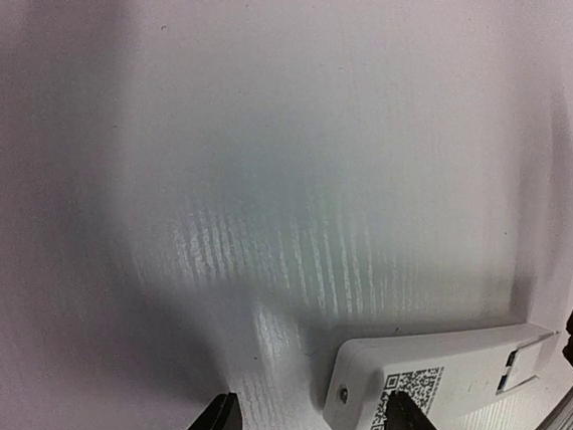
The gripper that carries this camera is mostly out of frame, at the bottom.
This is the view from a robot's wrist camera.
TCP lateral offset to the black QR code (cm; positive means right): 3.7
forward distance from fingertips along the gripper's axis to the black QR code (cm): 1.3
